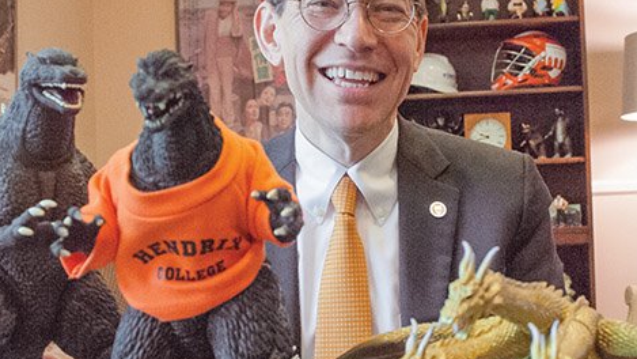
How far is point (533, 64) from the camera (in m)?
3.34
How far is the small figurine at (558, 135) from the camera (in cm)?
339.6
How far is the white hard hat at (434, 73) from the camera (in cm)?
336.7
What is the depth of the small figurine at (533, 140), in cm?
340.6
